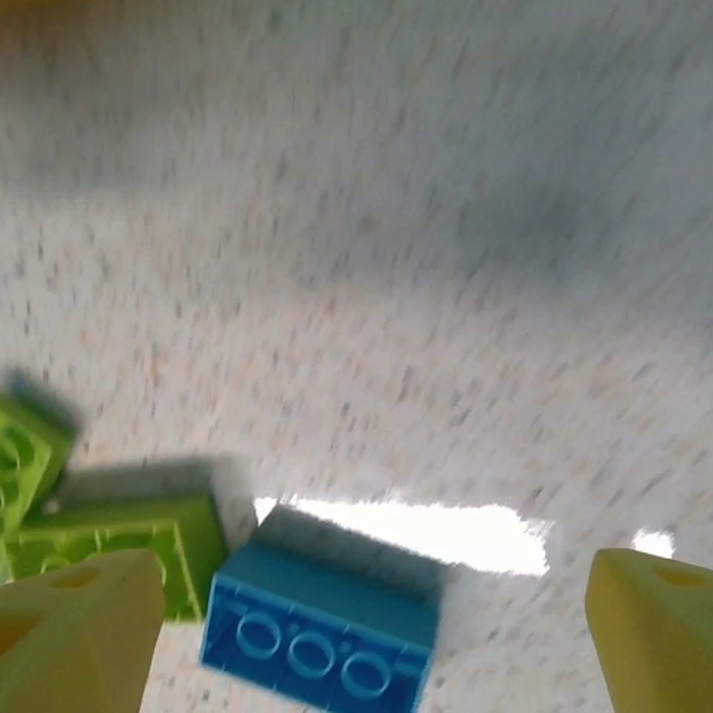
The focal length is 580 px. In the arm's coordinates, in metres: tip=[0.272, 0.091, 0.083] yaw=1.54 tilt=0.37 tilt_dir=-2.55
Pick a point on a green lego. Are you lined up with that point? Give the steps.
Green lego: at (11, 453)
Where the gripper would land: (429, 444)
Gap right in the picture ≈ -0.137 m
Gap up in the picture ≈ -0.010 m
Picture right, in the arm's axes = (cos(yaw), sin(yaw)) = (cos(1.54), sin(1.54)) = (0.031, 1.000)
Picture up, in the arm's axes = (-sin(yaw), cos(yaw)) = (-1.000, 0.031)
Move = gap right × picture right + gap up × picture up = -0.137 × (0.031, 1.000) + (-0.010) × (-1.000, 0.031) = (0.006, -0.137) m
Goal = tip + move = (0.272, 0.091) + (0.006, -0.137) = (0.278, -0.046) m
Distance to move = √(0.006² + (-0.137)²) = 0.137 m
Lined up (within 0.02 m)? 0.137 ≥ 0.02, so no
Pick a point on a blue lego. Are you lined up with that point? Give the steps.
Blue lego: at (318, 635)
Where the gripper would land: (429, 444)
Gap right in the picture ≈ -0.028 m
Gap up in the picture ≈ -0.051 m
Picture right, in the arm's axes = (cos(yaw), sin(yaw)) = (cos(1.54), sin(1.54)) = (0.031, 1.000)
Picture up, in the arm's axes = (-sin(yaw), cos(yaw)) = (-1.000, 0.031)
Move = gap right × picture right + gap up × picture up = -0.028 × (0.031, 1.000) + (-0.051) × (-1.000, 0.031) = (0.050, -0.030) m
Goal = tip + move = (0.272, 0.091) + (0.050, -0.030) = (0.322, 0.061) m
Distance to move = √(0.050² + (-0.030)²) = 0.058 m
Lined up (within 0.02 m)? 0.058 ≥ 0.02, so no
